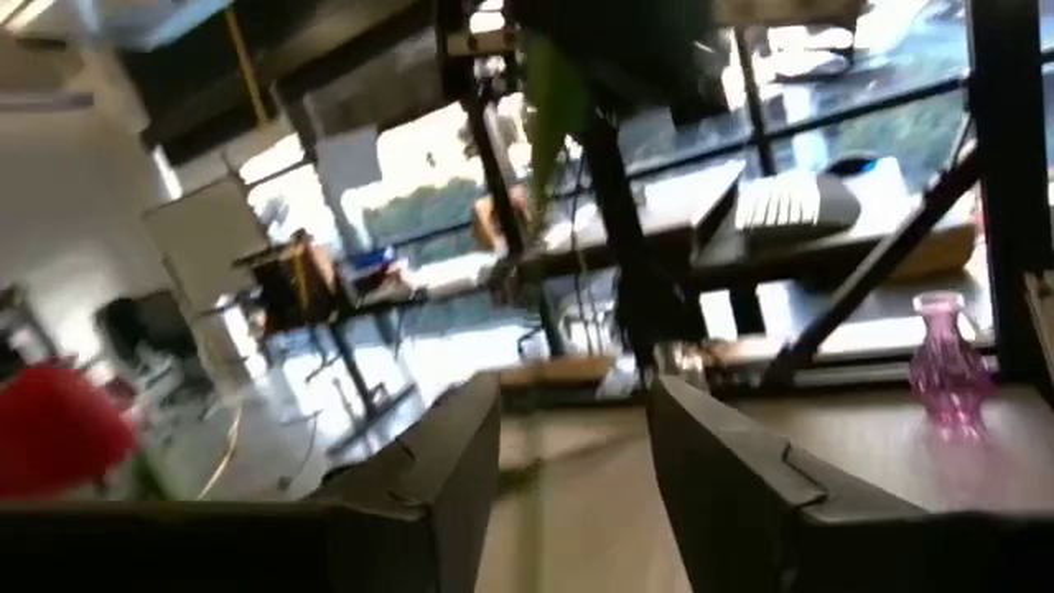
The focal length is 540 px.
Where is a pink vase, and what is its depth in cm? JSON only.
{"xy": [952, 387], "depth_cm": 48.5}
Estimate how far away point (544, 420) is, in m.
0.753
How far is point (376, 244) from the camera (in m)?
4.012
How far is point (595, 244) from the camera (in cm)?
109.9
